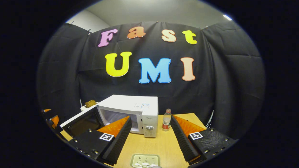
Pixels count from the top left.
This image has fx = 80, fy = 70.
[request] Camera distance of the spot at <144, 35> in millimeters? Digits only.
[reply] 753
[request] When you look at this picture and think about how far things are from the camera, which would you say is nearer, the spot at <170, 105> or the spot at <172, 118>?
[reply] spot at <172, 118>
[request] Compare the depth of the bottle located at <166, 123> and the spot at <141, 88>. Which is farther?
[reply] spot at <141, 88>
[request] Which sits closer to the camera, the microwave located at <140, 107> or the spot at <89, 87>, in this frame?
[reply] microwave located at <140, 107>
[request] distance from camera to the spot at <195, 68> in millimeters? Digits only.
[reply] 755
